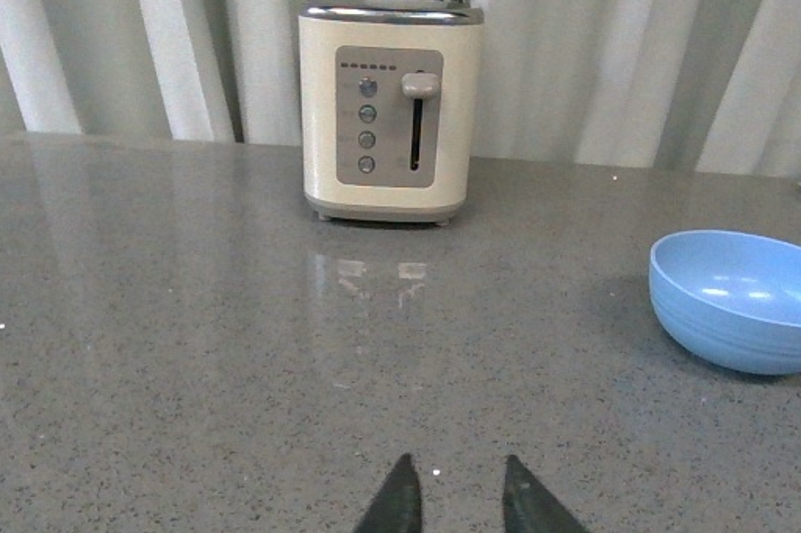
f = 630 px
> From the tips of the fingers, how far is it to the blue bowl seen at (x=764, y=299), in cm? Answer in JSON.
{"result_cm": 44.7}
